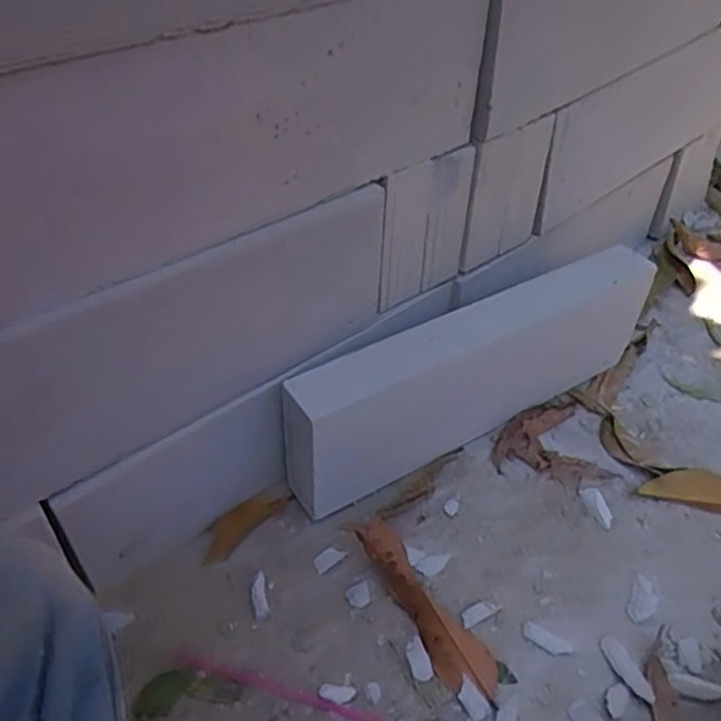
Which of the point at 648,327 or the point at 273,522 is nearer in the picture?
the point at 273,522

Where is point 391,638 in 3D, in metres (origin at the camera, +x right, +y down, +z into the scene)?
(0.036, 0.319, 0.773)

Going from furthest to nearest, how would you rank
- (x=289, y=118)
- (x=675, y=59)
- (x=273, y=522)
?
1. (x=675, y=59)
2. (x=273, y=522)
3. (x=289, y=118)

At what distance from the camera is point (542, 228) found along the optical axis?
1.08 meters

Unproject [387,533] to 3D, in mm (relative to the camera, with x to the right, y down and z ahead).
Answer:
(33, 212, 826)

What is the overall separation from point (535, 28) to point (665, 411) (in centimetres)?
60.0

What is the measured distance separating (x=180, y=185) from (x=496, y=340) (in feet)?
1.44

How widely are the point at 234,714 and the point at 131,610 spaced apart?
0.17 m

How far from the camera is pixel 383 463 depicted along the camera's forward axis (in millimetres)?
896

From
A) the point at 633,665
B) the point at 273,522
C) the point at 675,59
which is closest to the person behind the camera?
the point at 633,665

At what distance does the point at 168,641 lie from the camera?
0.77 m

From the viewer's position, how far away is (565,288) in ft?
3.08

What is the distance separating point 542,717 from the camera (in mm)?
719

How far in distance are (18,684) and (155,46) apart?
1.473ft

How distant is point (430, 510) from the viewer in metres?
0.90

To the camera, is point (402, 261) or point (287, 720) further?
point (402, 261)

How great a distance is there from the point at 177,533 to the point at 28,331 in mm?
357

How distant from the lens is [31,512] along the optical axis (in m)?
0.65

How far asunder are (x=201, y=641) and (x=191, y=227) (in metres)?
0.47

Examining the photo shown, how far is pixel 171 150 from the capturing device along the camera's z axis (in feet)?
1.99

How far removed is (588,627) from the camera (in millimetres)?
789

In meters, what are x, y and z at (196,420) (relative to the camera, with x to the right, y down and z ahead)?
(-0.185, 0.068, 0.756)
